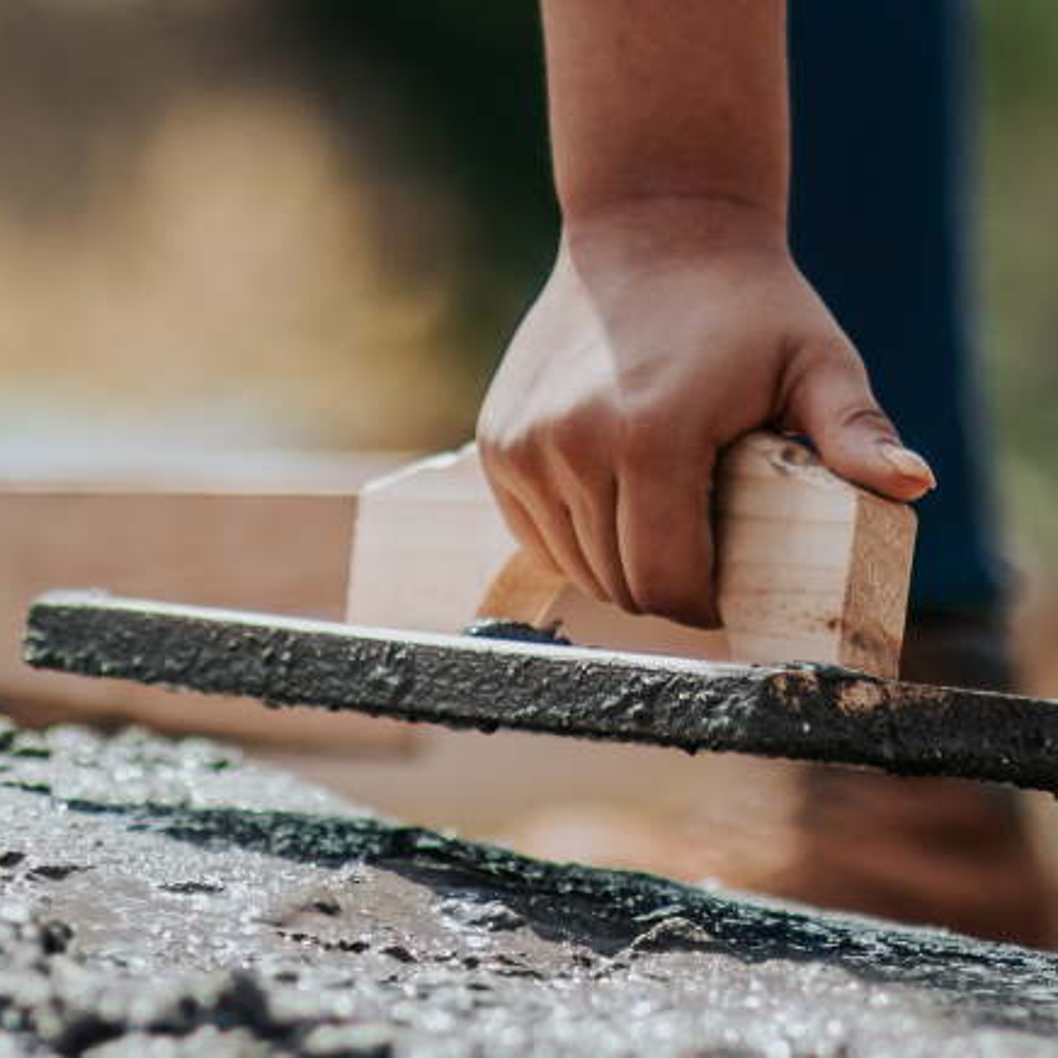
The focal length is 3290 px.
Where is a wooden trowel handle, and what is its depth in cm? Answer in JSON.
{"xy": [763, 561], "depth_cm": 88.7}
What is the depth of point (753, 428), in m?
0.885
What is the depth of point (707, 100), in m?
0.929
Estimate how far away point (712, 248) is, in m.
0.913
